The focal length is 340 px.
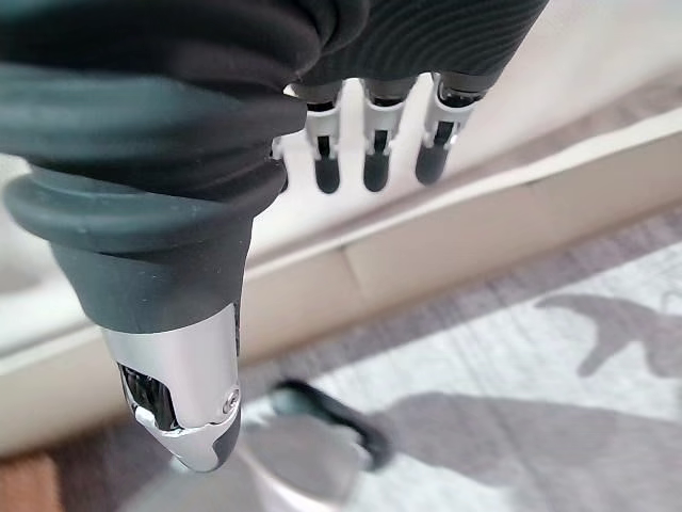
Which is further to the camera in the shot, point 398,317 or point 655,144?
point 398,317

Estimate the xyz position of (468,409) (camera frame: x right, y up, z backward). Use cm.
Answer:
(22.8, -21.8, -54.2)

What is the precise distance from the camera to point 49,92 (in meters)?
0.039

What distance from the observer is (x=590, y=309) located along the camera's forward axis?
0.578 metres

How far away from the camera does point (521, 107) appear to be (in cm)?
30.6

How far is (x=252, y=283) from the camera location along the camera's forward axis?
36.1 cm

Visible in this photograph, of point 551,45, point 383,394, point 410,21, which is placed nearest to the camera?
point 410,21

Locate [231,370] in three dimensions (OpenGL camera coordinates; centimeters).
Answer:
(-2.2, -2.3, -8.0)

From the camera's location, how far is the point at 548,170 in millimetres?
384

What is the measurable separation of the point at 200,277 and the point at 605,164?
0.495 meters

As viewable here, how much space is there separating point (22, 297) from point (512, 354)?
64.5 centimetres

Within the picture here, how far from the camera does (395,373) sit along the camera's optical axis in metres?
0.569

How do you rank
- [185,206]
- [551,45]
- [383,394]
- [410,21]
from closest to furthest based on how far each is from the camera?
[185,206]
[410,21]
[551,45]
[383,394]

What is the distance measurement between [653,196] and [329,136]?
0.474 m

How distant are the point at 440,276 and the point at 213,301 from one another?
349mm

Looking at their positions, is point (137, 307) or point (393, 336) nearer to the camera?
point (137, 307)

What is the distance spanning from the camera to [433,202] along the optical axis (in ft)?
1.223

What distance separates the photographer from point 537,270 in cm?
61.0

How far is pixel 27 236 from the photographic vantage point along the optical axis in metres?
0.254

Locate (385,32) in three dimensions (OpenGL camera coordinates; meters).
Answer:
(0.015, 0.061, -0.086)

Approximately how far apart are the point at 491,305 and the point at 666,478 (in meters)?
0.341

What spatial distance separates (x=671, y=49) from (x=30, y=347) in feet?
2.238
